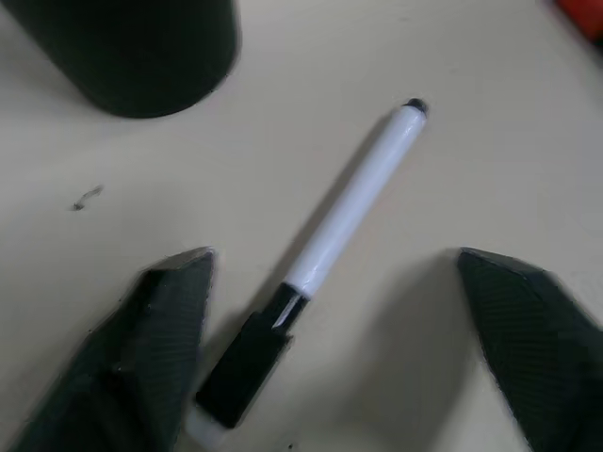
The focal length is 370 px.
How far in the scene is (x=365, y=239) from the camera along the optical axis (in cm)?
10.1

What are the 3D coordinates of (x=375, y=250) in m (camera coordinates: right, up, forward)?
(0.020, -0.006, 0.100)

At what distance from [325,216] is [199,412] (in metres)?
0.058

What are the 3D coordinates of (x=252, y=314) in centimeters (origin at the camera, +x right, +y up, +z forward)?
(-1.1, -2.0, 8.7)

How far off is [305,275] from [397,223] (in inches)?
1.21

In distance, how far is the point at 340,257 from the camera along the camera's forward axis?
0.327ft

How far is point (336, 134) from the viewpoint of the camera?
0.111 meters

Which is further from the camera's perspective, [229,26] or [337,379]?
[229,26]

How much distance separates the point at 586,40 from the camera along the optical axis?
0.125 metres

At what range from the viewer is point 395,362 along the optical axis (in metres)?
0.090

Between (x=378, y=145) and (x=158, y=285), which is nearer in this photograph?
(x=158, y=285)

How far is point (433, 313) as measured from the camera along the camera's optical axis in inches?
3.71

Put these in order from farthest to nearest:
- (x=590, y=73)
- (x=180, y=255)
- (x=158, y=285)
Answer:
(x=590, y=73) > (x=180, y=255) > (x=158, y=285)

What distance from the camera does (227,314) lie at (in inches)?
3.75

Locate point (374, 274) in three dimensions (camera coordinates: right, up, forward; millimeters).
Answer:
(19, -12, 98)

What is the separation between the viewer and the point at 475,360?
9.0 cm

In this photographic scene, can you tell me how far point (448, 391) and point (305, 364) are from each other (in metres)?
0.034

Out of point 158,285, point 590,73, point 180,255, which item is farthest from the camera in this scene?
point 590,73

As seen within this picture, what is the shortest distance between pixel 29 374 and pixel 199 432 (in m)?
0.043

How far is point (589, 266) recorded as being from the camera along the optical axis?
97 millimetres

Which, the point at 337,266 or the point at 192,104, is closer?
the point at 337,266

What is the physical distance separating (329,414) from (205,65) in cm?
10.3

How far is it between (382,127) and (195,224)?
6.2 cm
